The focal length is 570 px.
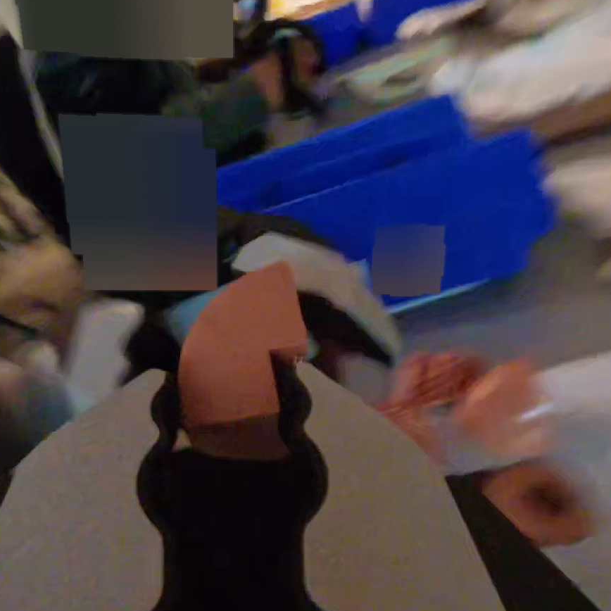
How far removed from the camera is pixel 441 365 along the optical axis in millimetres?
345

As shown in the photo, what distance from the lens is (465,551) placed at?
7.7 centimetres

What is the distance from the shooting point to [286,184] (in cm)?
61.2

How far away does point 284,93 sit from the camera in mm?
1040

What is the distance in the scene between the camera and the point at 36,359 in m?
0.33

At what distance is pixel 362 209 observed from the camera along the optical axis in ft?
1.37

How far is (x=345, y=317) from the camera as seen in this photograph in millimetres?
180

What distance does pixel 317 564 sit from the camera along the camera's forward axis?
72 mm
